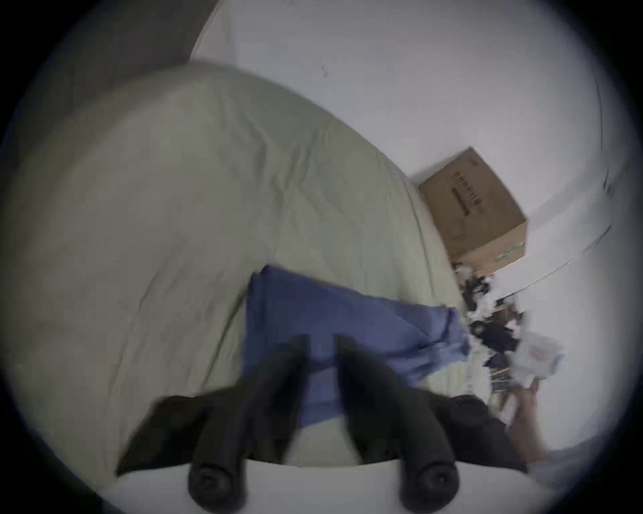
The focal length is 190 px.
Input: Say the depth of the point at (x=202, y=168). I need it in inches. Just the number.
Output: 8.4
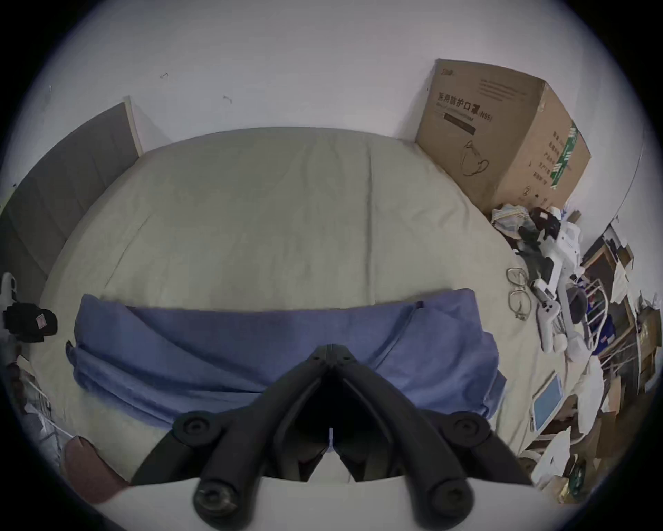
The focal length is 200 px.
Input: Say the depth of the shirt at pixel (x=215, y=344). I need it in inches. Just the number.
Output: 7.7
